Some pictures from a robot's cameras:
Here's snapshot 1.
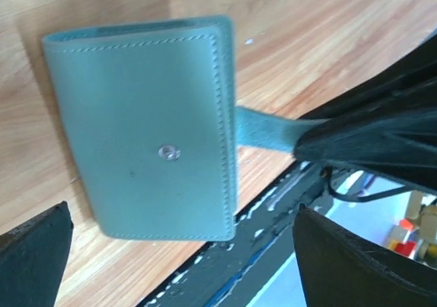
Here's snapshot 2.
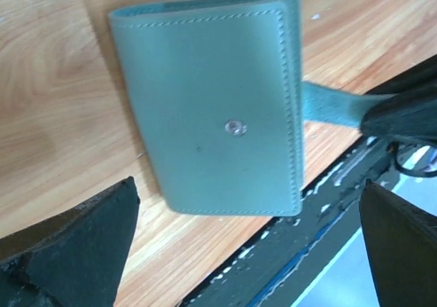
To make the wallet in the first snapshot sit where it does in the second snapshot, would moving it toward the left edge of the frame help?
no
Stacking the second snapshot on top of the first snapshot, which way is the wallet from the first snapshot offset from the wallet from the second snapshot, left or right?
left
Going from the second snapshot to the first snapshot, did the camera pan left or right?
right
